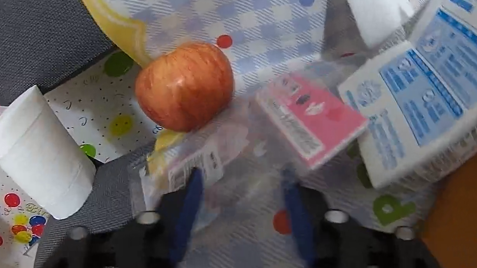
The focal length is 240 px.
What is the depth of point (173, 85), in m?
0.16
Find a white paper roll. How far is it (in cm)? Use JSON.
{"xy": [53, 171], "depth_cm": 14.7}
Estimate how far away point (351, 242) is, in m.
0.06
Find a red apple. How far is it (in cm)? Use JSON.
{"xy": [187, 85], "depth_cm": 16.4}
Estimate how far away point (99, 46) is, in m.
0.17
